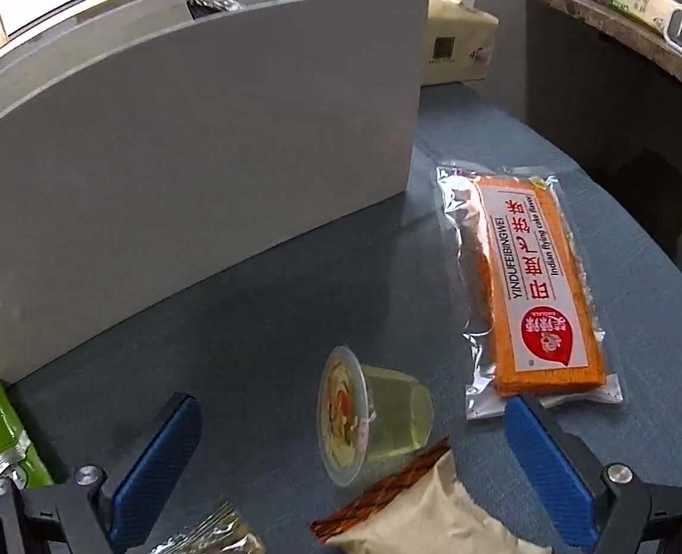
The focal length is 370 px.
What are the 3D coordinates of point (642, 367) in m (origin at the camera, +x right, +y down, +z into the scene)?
(0.158, 0.047, 0.141)

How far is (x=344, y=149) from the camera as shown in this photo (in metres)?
0.167

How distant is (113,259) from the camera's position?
13.6 centimetres

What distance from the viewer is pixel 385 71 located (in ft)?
0.469

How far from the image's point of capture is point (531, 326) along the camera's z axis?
0.143 metres

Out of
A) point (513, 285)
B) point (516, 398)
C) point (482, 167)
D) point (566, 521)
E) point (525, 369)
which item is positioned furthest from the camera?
point (482, 167)

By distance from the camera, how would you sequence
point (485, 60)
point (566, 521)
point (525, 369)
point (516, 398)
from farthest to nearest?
point (485, 60)
point (525, 369)
point (516, 398)
point (566, 521)

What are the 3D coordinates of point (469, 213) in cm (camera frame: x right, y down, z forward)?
(6.8, -3.4, 18.5)

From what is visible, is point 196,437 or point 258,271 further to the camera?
point 258,271

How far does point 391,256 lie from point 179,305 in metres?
0.110

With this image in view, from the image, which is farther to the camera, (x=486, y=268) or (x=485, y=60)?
(x=485, y=60)

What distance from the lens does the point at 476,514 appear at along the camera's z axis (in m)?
0.100

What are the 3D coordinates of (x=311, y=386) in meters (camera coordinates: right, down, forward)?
(-0.012, 0.045, 0.146)

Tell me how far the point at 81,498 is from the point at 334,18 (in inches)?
6.46

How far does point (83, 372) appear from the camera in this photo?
0.146 meters

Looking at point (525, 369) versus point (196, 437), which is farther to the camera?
point (525, 369)

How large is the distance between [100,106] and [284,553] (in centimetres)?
16.6

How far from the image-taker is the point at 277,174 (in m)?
0.156

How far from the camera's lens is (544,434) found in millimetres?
79

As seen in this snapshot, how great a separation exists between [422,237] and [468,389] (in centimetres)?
8.6

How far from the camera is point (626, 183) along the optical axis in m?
0.902

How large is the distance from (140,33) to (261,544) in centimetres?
33.7

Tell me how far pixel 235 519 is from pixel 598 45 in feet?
3.021
